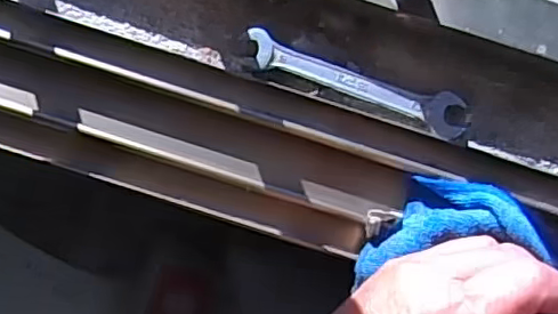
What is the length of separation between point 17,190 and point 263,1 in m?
1.07

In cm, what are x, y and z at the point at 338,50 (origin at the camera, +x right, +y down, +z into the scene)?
(3.4, -6.1, 37.4)

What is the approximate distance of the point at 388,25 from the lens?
37.8 centimetres

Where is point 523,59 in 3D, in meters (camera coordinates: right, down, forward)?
(0.141, -0.056, 0.375)

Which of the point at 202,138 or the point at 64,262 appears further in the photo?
the point at 64,262

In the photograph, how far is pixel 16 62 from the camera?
346 mm

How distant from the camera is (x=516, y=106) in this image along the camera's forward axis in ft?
1.24

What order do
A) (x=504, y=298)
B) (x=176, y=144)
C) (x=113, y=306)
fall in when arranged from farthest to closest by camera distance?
(x=113, y=306), (x=176, y=144), (x=504, y=298)

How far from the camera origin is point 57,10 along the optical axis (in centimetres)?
37.7

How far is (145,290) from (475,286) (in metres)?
1.07

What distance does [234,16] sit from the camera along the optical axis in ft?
1.24

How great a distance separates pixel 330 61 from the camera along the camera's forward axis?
1.220ft

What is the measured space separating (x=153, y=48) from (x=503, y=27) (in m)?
0.19

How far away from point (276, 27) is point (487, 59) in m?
0.12

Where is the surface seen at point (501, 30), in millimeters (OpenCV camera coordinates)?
(120, -68, 349)

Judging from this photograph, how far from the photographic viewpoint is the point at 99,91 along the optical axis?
0.35 meters

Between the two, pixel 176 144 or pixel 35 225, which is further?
pixel 35 225

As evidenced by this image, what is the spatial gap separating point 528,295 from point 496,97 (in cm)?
16.7

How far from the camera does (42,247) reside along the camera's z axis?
1.32 meters

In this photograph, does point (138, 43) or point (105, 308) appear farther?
point (105, 308)

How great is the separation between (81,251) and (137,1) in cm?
100.2

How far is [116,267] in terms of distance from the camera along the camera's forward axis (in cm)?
127.6

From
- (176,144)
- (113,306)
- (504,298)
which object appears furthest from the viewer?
(113,306)
